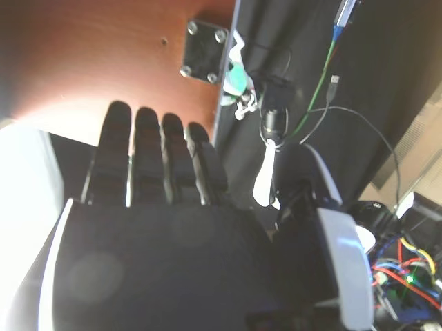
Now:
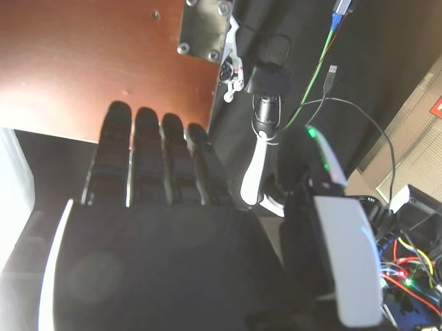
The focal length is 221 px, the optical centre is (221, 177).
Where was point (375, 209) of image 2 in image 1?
[381, 214]
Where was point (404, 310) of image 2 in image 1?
[405, 305]
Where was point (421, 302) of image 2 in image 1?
[422, 297]
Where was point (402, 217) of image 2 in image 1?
[407, 221]
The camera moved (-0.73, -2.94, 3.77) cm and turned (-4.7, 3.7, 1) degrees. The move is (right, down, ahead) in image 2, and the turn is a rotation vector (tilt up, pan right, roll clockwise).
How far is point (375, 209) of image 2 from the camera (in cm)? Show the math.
In image 1: (381, 214)
Lens distortion: too large to triangulate
Depth by eye ≈ 43.8 cm
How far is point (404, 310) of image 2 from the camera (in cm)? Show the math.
In image 1: (405, 305)
Lens distortion: too large to triangulate
Depth by eye ≈ 26.7 cm
